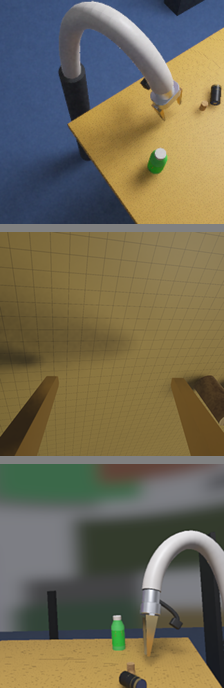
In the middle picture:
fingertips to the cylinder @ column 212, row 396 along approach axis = 3 cm
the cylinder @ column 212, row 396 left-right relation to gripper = right
